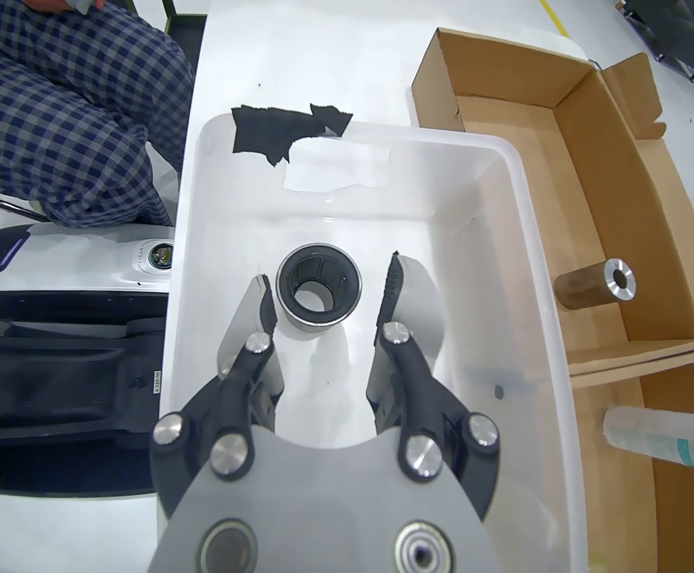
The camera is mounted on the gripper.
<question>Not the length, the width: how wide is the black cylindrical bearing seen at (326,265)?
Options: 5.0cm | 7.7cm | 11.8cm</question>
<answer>5.0cm</answer>
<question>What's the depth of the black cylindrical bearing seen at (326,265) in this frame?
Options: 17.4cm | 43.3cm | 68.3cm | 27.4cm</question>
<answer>17.4cm</answer>
